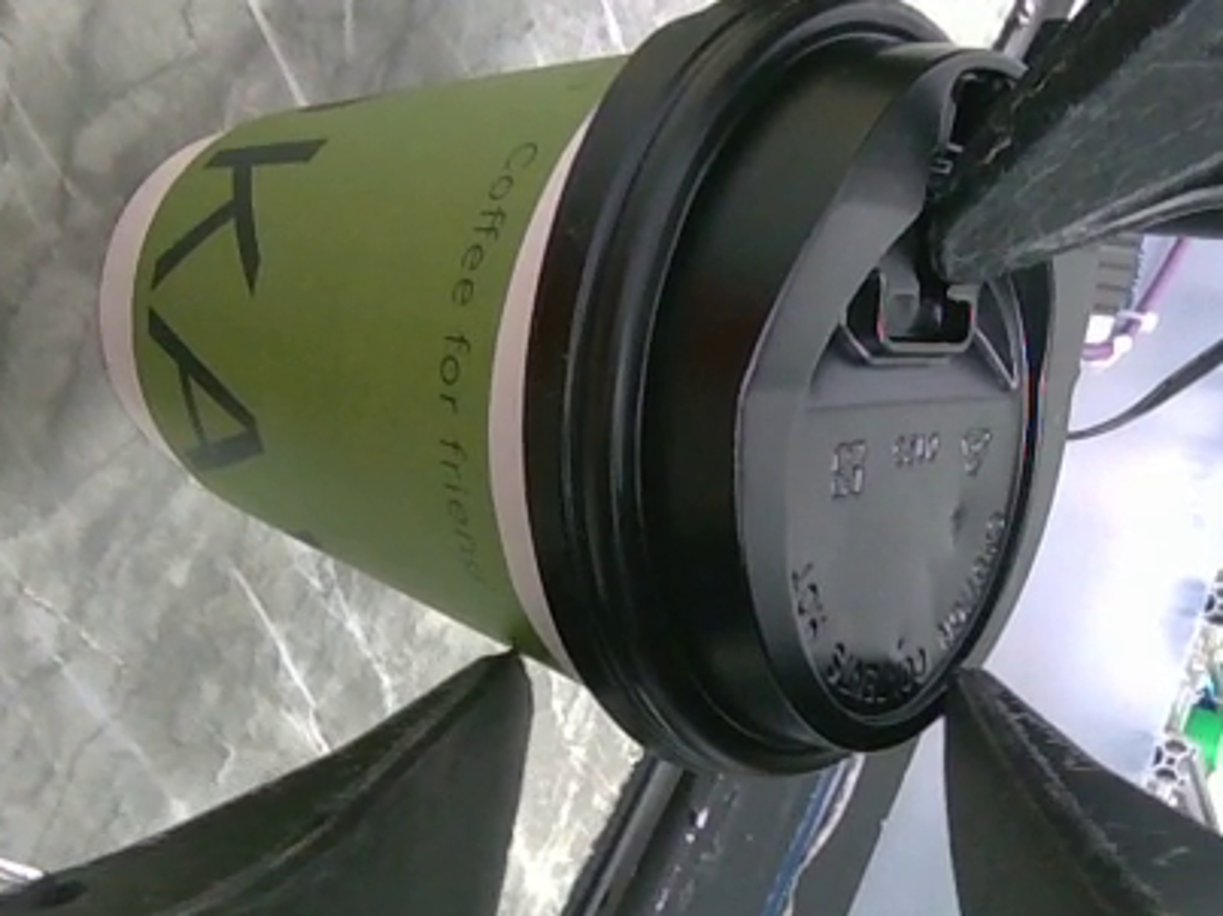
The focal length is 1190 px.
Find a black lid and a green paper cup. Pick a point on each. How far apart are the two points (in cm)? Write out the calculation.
Black lid: pixel (784, 426), depth ≈ 10.7 cm
Green paper cup: pixel (587, 350), depth ≈ 10.5 cm
Difference in the image plane ≈ 1.9 cm
Depth difference = 10.7 - 10.5 = 0.2 cm
Total distance = √(difference in the image plane² + depth difference²) = √(1.9² + 0.2²) = 1.9 cm
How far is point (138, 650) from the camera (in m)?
0.191
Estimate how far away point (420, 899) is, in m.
0.105
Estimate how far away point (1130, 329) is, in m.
0.539
